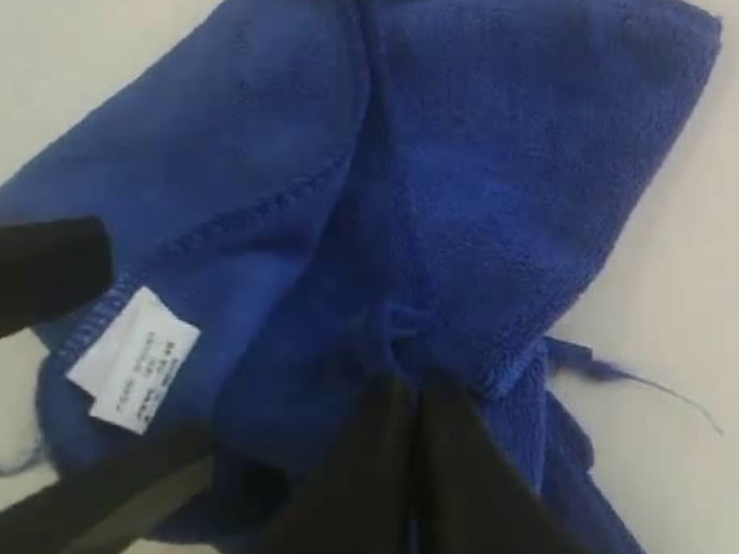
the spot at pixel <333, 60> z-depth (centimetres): 21.1
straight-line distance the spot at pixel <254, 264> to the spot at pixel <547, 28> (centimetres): 9.7
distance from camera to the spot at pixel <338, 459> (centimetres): 9.2
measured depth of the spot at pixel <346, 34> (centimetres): 21.2
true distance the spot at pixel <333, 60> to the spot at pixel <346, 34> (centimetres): 0.8
